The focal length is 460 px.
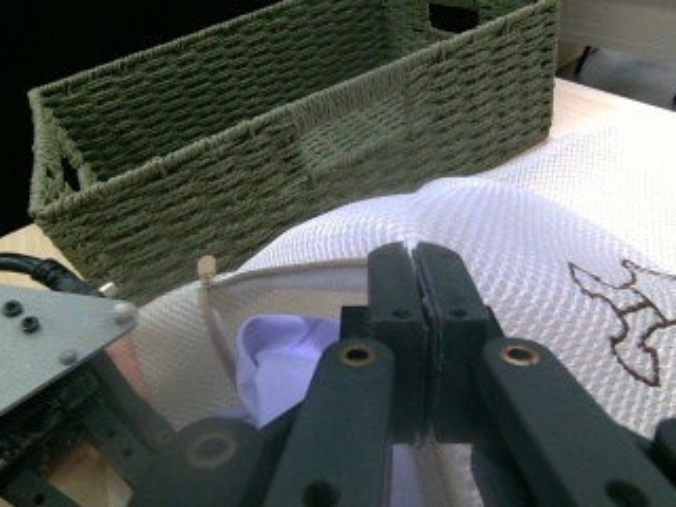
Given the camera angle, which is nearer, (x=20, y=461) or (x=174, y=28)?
(x=20, y=461)

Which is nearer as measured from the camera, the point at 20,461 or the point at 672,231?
the point at 20,461

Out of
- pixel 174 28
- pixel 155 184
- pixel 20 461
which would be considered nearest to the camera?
pixel 20 461

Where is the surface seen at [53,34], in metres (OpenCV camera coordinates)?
(-0.436, -0.337, 0.732)

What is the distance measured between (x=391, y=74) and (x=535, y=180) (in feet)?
0.470

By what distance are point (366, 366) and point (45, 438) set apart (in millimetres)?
151

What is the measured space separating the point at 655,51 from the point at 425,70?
134.0 cm

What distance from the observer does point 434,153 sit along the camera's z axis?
0.346 meters

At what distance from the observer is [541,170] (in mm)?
355

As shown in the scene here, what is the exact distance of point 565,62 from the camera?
1701 millimetres

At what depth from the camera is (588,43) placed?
1.386 m

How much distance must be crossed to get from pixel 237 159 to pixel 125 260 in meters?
0.089

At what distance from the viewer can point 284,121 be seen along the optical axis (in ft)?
0.918

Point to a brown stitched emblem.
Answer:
(662, 317)

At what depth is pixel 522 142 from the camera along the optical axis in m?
0.381

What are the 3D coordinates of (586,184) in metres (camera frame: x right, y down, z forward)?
(0.185, -0.051, 0.329)

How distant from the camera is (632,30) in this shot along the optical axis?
126.5 cm

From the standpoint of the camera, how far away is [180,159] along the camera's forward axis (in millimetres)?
263
